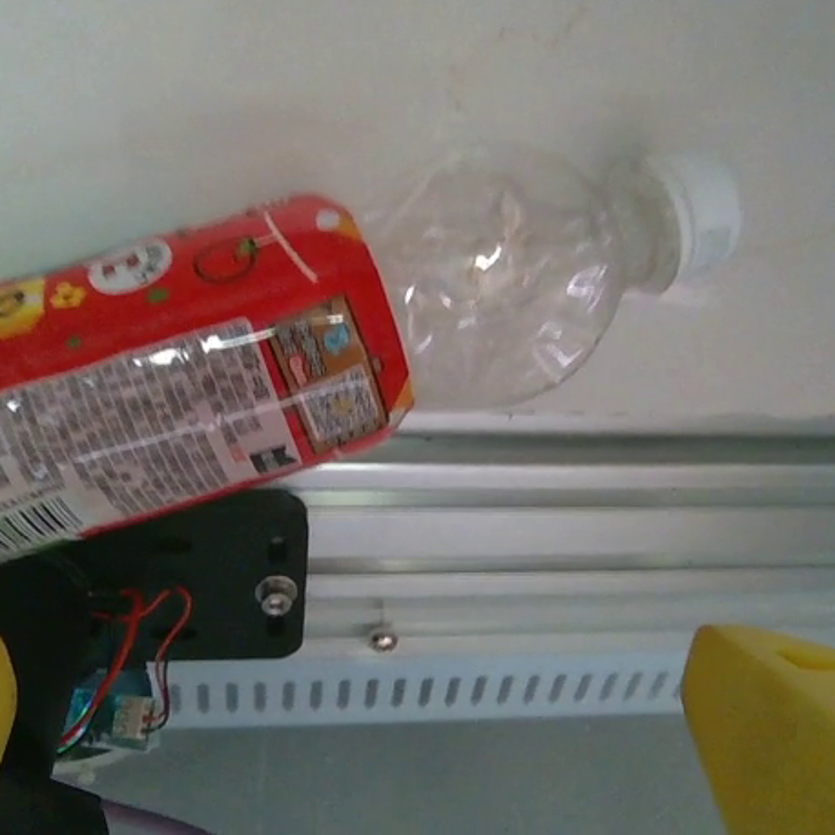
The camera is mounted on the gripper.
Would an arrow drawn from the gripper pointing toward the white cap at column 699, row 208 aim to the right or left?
right

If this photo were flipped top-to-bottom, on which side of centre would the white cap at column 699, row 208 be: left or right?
right

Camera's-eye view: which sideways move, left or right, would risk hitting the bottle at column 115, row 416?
left

